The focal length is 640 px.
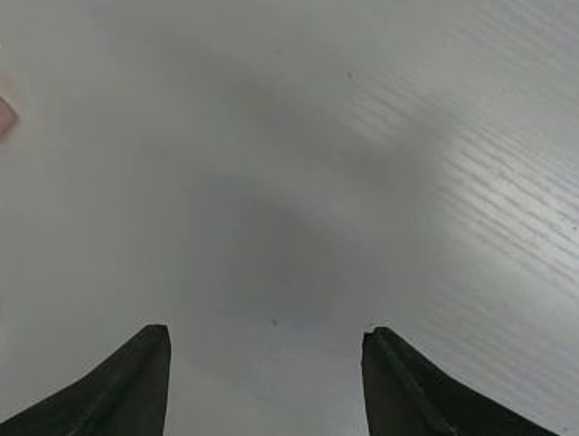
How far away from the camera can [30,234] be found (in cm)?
29.4

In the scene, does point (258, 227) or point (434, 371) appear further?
point (258, 227)

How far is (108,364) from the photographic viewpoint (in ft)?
0.378

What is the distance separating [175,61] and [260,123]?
0.045 meters

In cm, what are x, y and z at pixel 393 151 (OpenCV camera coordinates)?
(4.2, -2.7, 26.1)

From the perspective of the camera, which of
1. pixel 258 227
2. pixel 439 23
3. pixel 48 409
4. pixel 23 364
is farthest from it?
pixel 23 364

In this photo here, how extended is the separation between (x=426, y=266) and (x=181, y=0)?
150mm

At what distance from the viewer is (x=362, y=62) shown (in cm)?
26.0

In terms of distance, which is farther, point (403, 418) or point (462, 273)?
point (462, 273)

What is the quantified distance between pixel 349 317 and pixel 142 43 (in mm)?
146

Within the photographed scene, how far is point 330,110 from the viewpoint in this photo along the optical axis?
10.41 inches

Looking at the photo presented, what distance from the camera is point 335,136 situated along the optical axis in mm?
265

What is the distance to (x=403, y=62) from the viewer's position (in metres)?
0.258

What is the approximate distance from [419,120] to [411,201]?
3.3cm

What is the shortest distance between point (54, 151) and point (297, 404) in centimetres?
15.7

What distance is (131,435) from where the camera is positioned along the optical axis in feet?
0.339

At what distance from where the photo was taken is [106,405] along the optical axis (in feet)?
0.307

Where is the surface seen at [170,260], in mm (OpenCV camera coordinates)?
(-53, 19, 283)

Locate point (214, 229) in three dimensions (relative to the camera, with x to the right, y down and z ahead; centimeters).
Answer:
(-3.3, 0.5, 27.8)

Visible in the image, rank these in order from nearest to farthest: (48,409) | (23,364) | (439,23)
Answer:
(48,409) → (439,23) → (23,364)

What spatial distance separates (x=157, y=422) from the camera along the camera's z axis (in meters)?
0.129

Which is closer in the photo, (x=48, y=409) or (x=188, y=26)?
(x=48, y=409)
